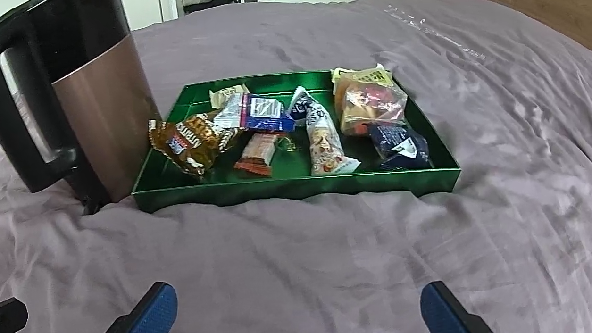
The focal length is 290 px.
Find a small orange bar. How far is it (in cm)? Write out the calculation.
Position in the image: (258, 155)
Edge pixels: (244, 148), (273, 156)
Size in pixels = √((273 − 244)² + (156 − 148)²) = 30 px
Physical size ≈ 3.0 cm
Distance = focal length × physical size / size in pixels = 290 × 3.0 / 30 = 29.0 cm
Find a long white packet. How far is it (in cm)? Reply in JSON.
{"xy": [323, 141], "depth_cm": 26.2}
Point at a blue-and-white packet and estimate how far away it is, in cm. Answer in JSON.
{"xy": [262, 112], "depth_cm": 29.6}
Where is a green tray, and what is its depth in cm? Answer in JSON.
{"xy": [298, 193], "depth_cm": 24.4}
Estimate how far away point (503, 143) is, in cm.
29.7
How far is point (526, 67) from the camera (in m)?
0.389
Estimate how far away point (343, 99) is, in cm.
30.7
